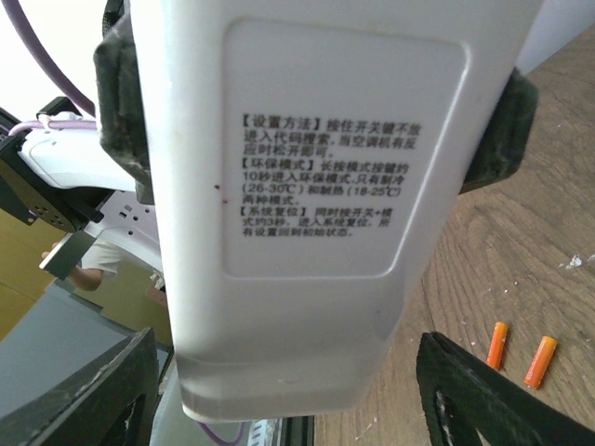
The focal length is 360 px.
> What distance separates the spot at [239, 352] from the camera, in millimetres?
Approximately 82 millimetres.
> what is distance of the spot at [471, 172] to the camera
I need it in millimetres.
It's 65 millimetres away.
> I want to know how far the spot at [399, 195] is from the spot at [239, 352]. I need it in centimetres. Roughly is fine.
Looks like 5 centimetres.
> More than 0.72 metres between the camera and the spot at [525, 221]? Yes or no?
No.
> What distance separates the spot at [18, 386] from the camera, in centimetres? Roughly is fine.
I'd say 259 centimetres.
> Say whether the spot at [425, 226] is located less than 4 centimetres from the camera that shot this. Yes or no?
No.
